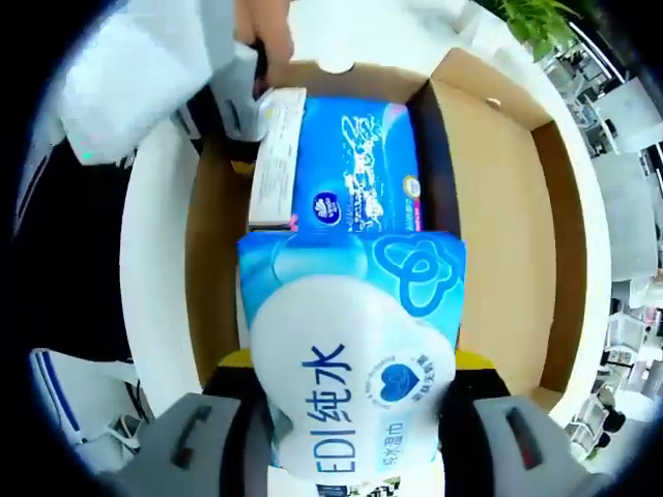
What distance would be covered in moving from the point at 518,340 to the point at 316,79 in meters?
0.264

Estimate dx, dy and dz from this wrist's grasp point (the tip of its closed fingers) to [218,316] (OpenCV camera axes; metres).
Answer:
(-0.100, -0.011, 0.001)

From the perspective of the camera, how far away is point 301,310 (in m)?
0.065

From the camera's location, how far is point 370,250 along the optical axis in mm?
76

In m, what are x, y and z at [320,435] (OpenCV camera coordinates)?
(-0.010, 0.071, 0.062)

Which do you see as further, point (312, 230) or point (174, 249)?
point (174, 249)

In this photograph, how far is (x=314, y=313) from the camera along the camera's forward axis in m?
0.065

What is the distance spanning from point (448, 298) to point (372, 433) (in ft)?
0.204

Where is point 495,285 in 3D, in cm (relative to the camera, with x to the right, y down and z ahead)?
(9.9, 2.2, 11.9)

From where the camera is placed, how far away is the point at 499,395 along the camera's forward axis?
53 millimetres

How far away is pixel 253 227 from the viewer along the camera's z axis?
0.130 meters

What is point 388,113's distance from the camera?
0.154m

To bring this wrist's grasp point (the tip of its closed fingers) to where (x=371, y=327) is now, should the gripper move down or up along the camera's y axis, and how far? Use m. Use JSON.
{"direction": "up", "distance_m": 0.032}

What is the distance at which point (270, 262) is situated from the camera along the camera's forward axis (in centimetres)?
7.5

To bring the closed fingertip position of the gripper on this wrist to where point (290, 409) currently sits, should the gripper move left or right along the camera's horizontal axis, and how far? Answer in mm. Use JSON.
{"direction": "left", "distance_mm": 32}

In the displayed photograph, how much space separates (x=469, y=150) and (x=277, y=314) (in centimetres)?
15.4

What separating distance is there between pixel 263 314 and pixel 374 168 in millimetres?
122

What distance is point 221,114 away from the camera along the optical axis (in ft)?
0.316

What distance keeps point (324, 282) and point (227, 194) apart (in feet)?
0.404

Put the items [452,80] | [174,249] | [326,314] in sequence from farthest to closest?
[174,249], [452,80], [326,314]

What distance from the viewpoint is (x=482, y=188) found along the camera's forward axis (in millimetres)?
123

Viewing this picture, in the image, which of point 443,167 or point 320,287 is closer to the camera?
point 320,287

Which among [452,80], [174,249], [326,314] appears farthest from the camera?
[174,249]

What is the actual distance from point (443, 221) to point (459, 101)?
0.106m

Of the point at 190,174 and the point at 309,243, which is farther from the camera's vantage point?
the point at 190,174

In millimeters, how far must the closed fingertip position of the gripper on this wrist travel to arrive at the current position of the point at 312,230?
77

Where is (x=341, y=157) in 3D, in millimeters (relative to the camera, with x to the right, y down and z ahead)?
(-3, -66, 142)
